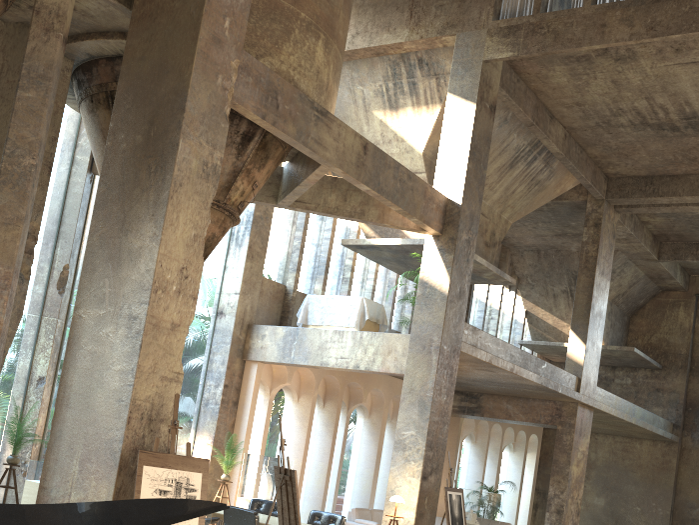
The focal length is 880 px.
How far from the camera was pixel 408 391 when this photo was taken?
1450cm

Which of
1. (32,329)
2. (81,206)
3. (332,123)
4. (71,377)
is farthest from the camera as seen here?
(32,329)

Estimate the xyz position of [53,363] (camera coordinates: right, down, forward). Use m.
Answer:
(-4.76, 1.63, 14.11)

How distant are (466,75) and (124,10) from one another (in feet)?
22.9

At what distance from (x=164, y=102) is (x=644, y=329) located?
77.1ft

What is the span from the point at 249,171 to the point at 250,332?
18.3 feet

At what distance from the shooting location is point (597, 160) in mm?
20527

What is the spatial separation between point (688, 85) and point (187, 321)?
11457mm

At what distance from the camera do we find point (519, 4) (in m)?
15.8

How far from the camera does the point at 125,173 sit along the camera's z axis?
9132 mm

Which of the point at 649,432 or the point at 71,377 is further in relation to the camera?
the point at 649,432

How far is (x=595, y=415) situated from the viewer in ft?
74.6

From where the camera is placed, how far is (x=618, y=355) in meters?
27.0

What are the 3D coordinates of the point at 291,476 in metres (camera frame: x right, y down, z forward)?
(-0.64, 2.33, 9.42)

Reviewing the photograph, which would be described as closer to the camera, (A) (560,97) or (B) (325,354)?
(B) (325,354)

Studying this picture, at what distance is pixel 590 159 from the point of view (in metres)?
20.4

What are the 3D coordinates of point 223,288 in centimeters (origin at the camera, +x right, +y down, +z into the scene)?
(-250, 53, 1747)

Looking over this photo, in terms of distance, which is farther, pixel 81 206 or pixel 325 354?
pixel 325 354

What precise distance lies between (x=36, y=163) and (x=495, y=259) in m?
19.3

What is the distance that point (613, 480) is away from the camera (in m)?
28.2

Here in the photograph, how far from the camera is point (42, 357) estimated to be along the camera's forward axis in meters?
13.9

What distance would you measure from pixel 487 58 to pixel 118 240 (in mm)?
8646

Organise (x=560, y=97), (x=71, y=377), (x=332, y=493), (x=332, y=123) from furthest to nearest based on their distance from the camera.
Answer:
1. (x=332, y=493)
2. (x=560, y=97)
3. (x=332, y=123)
4. (x=71, y=377)
